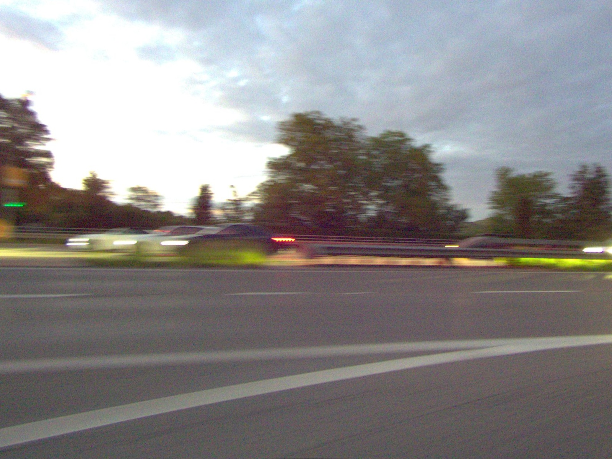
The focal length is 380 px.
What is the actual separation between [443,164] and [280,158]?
56.6ft

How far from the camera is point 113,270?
1009cm

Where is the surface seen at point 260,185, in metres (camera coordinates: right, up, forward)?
(-4.09, 3.80, 33.98)

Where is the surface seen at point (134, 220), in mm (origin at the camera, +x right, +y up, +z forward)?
(-17044, 842, 37566)

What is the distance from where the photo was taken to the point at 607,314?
22.4ft

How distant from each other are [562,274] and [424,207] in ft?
78.1

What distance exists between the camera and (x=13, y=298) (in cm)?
648

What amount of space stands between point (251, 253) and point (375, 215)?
37.8m

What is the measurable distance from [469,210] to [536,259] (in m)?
28.8

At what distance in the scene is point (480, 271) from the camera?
1302 cm

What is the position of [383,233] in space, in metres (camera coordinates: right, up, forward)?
(7.66, -0.40, 37.18)

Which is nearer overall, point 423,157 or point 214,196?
point 423,157

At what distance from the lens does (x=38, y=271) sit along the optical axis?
947cm

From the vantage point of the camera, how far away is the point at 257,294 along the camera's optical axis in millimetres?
7502

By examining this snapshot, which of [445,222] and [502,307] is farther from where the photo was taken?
[445,222]

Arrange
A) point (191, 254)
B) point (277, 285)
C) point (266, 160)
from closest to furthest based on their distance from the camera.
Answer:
point (277, 285) < point (191, 254) < point (266, 160)

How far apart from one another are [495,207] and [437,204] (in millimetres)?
19030

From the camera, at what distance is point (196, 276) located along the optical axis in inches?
373

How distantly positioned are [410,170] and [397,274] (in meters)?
28.1

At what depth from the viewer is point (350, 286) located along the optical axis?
893 centimetres

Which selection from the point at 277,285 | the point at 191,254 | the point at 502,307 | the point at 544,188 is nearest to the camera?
the point at 502,307

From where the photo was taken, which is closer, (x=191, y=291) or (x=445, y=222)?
(x=191, y=291)

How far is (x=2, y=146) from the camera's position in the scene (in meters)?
26.6
